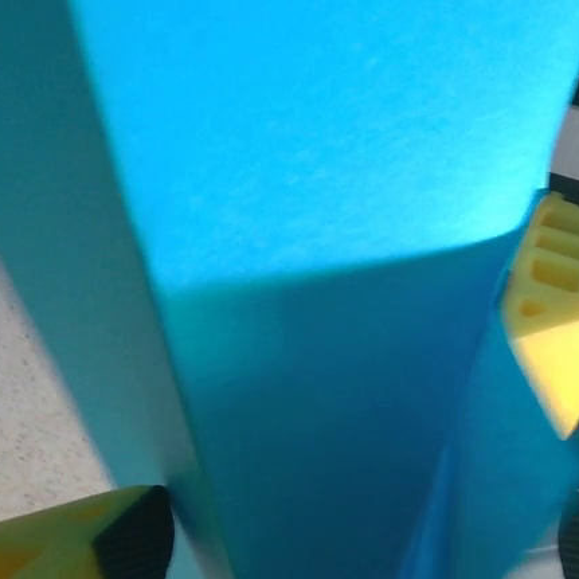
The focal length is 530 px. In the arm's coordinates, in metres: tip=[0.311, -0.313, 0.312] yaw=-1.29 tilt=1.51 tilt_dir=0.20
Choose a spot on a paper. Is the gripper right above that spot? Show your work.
Paper: pixel (331, 269)
Where the gripper would land: (364, 513)
Gap right in the image ≈ -0.045 m
Gap up in the image ≈ -0.003 m
Image right, in the arm's axes = (cos(yaw), sin(yaw)) = (cos(-1.29), sin(-1.29)) = (0.277, -0.961)
Image up, in the arm's axes = (-sin(yaw), cos(yaw)) = (0.961, 0.277)
Move = gap right × image right + gap up × image up = -0.045 × (0.277, -0.961) + (-0.003) × (0.961, 0.277) = (-0.015, 0.042) m
Target = tip + move = (0.311, -0.313) + (-0.015, 0.042) = (0.296, -0.271) m
Distance to move = √((-0.015)² + 0.042²) = 0.045 m
Lined up (within 0.02 m)? 0.045 ≥ 0.02, so no
